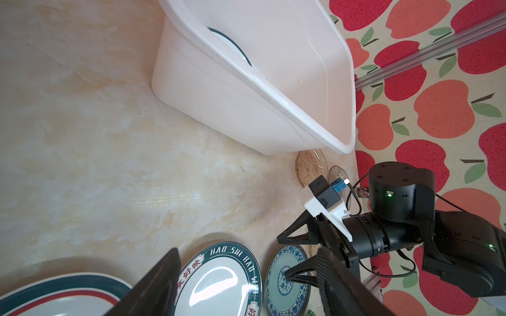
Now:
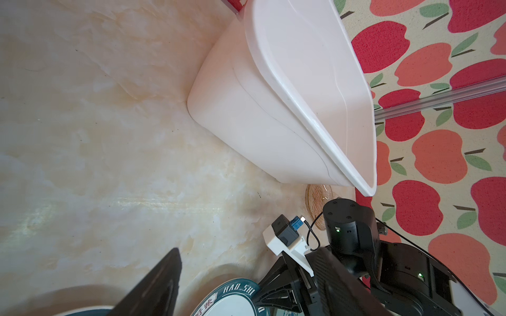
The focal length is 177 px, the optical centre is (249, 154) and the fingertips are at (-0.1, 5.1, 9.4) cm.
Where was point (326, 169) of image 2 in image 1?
[298, 134]
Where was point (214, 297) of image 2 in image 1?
[201, 258]
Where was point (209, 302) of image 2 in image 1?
[196, 262]
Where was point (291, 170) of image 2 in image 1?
[271, 141]
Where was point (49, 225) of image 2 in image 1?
[25, 207]
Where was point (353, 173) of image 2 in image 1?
[322, 133]
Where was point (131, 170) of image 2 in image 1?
[100, 154]
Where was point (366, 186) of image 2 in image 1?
[340, 144]
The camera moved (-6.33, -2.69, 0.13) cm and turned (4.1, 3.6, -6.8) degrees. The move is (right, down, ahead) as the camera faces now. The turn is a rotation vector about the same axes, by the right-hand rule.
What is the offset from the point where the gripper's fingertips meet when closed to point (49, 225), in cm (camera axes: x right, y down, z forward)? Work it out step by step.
In image 1: (25, 207)
Lens distortion: small
Without the rotation = (25, 207) rotated by (-4.1, -3.6, 6.8) degrees = (-18, 196)
Shift in x = -18 - 49 = -67 px
Pixels from centre = -18 - 249 = -267 px
Depth = (focal length * move right - pixels from centre * move ahead) / shift = (177 * (-6.33) - (-267) * 0.13) / (-67) = (-1120.41 - (-34.71)) / (-67) = -1085.7 / (-67) = 16.2 cm
Right of the camera: about -18.4 cm
Down from the camera: about 6.1 cm
Offset = (right, down, depth) - fingertips = (-18.4, 6.1, 16.2) - (-0.1, 5.1, 9.4) = (-18.3, 1.0, 6.8) cm
Would closing now pinch that exact spot? no
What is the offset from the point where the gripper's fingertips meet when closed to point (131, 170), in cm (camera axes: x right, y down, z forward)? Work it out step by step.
In image 1: (100, 154)
Lens distortion: small
Without the rotation = (100, 154) rotated by (-4.1, -3.6, 6.8) degrees = (80, 148)
Shift in x = 80 - 131 = -51 px
Pixels from centre = 80 - 249 = -169 px
Depth = (focal length * move right - pixels from centre * move ahead) / shift = (177 * (-6.33) - (-169) * 0.13) / (-51) = (-1120.41 - (-21.97)) / (-51) = -1098.44 / (-51) = 21.5 cm
Right of the camera: about -14.3 cm
Down from the camera: about 1.8 cm
Offset = (right, down, depth) - fingertips = (-14.3, 1.8, 21.5) - (-0.1, 5.1, 9.4) = (-14.2, -3.3, 12.1) cm
Would closing now pinch that exact spot? no
